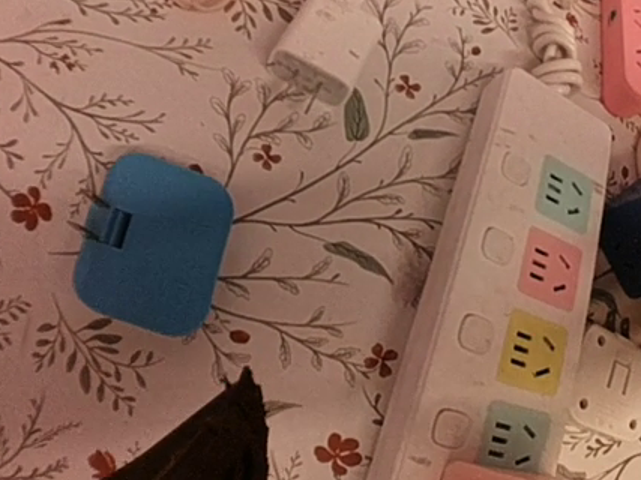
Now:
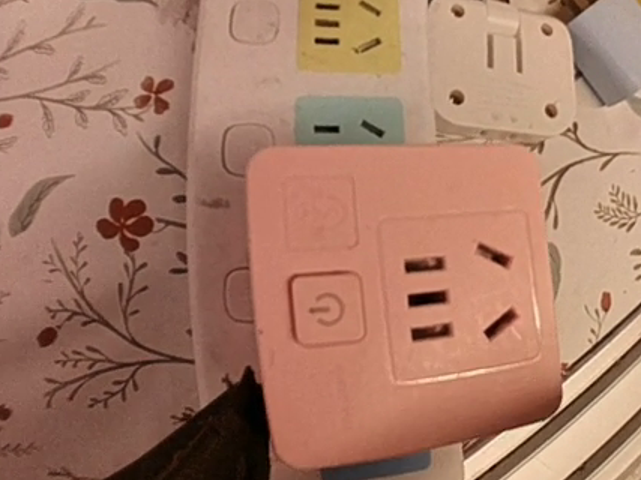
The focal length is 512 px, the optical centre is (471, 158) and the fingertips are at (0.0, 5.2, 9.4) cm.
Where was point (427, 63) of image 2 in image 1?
[572, 388]
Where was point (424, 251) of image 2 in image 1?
out of view
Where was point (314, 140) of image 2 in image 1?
[494, 434]
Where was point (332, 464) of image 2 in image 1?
out of view
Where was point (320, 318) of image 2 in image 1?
out of view
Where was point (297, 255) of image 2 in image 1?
out of view
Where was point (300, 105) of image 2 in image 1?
[492, 406]
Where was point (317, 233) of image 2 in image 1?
out of view
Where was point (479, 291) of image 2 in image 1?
out of view
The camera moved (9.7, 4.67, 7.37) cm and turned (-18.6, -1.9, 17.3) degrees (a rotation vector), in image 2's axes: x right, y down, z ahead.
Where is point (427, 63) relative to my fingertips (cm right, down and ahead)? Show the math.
Same point in image 1: (572, 388)
Lens distortion: too large to triangulate
Depth by eye ≈ 16.7 cm
Right of the camera = (x − centre x) × depth / focal length = (427 − 471) × 16.7 / 512 = -1.4 cm
Down from the camera = (y − centre y) × depth / focal length = (63 − 158) × 16.7 / 512 = -3.1 cm
Offset = (right, down, depth) − fingertips = (-1.4, -3.1, 16.7) − (0.0, 5.2, 9.4) = (-1.4, -8.3, 7.3) cm
Would the fingertips close on that exact spot? no
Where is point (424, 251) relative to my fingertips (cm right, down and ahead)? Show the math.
Same point in image 1: out of view, so can't triangulate
Depth by eye ≈ 9.1 cm
Right of the camera = (x − centre x) × depth / focal length = (424 − 471) × 9.1 / 512 = -0.8 cm
Down from the camera = (y − centre y) × depth / focal length = (251 − 158) × 9.1 / 512 = 1.7 cm
Offset = (right, down, depth) − fingertips = (-0.8, 1.7, 9.1) − (0.0, 5.2, 9.4) = (-0.8, -3.5, -0.3) cm
Would the fingertips close on that exact spot? no
